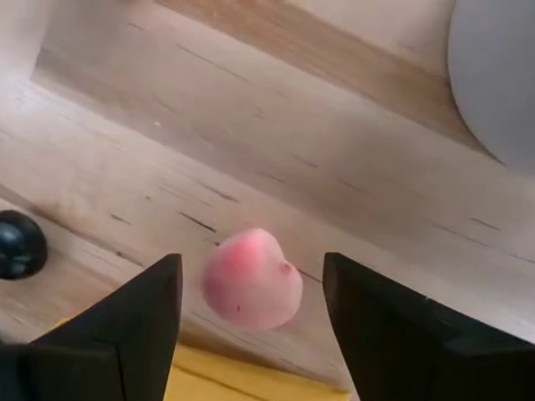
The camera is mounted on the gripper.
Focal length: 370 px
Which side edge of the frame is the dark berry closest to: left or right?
Left
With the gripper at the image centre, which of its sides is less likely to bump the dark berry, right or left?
Right
